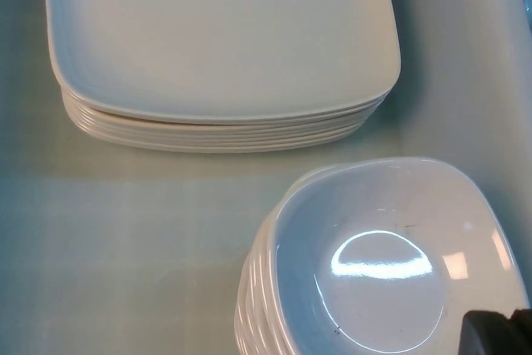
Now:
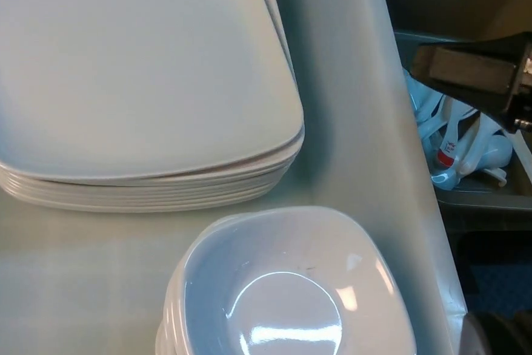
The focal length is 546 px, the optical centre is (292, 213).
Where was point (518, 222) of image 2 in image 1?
out of view
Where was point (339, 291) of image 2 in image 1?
[445, 258]
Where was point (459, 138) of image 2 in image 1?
out of view
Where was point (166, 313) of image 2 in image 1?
[254, 271]
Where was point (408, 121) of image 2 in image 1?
[528, 56]
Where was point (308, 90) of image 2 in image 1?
[400, 16]
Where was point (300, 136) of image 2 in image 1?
[395, 70]
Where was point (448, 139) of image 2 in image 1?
out of view
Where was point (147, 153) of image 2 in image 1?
[227, 88]
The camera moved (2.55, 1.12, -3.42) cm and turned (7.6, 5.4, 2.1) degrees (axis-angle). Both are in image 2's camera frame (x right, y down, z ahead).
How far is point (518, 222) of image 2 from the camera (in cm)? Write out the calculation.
In image 1: out of view, so can't triangulate
Depth by eye ≈ 56.4 cm
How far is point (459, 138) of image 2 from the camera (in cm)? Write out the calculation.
In image 1: out of view, so can't triangulate
Depth by eye ≈ 56.6 cm
